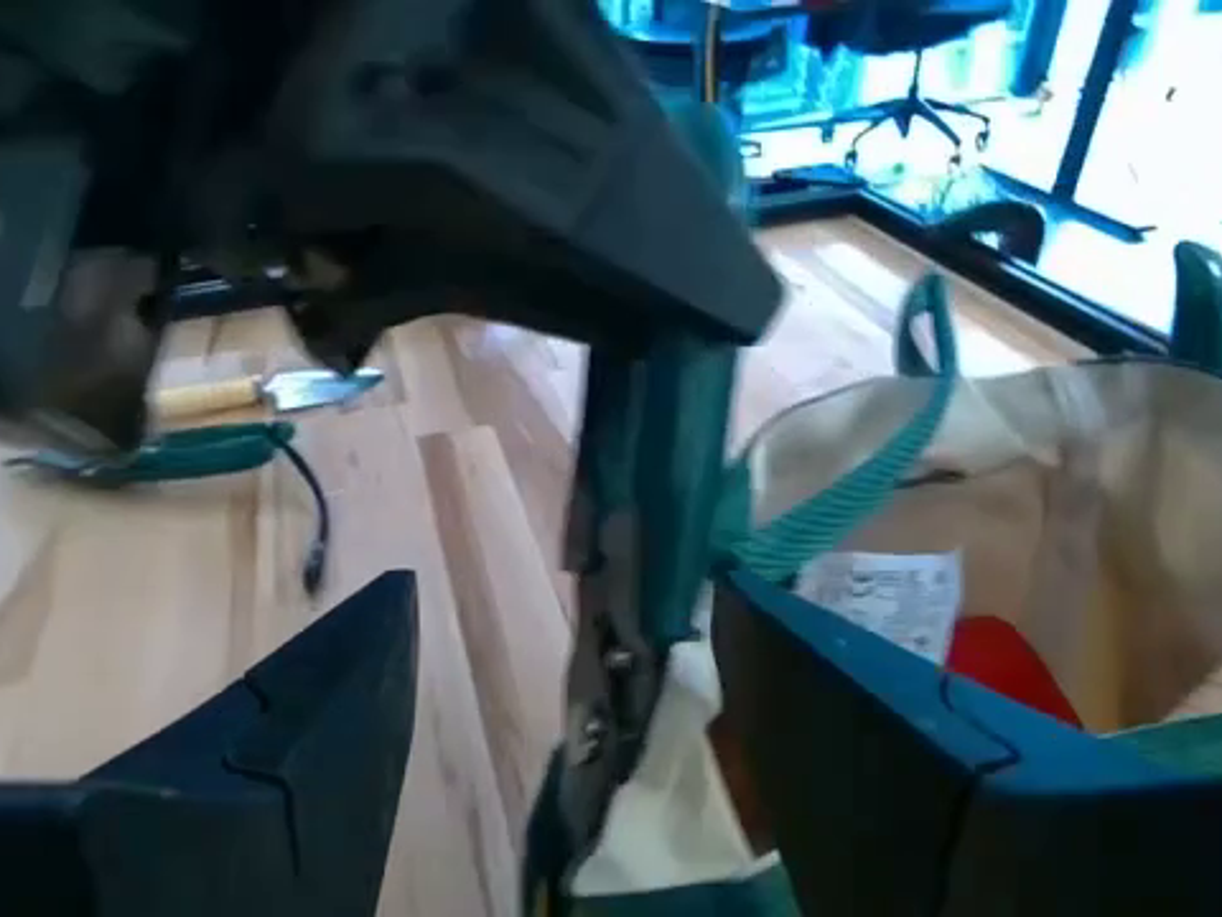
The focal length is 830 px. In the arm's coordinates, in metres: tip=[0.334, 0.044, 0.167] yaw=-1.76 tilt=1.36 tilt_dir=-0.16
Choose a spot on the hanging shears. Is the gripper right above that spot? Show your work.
Hanging shears: pixel (627, 587)
Going straight down, the gripper lands: below the picture
Gap right in the picture ≈ 0.007 m
Gap up in the picture ≈ 0.025 m
Picture right, in the arm's axes = (cos(yaw), sin(yaw)) = (cos(-1.76), sin(-1.76)) = (-0.188, -0.982)
Picture up, in the arm's axes = (-sin(yaw), cos(yaw)) = (0.982, -0.188)
Move = gap right × picture right + gap up × picture up = 0.007 × (-0.188, -0.982) + 0.025 × (0.982, -0.188) = (0.023, -0.012) m
Goal = tip + move = (0.334, 0.044) + (0.023, -0.012) = (0.357, 0.032) m
Length of the move = √(0.023² + (-0.012)²) = 0.026 m
Lined up (within 0.02 m)? 0.026 ≥ 0.02, so no
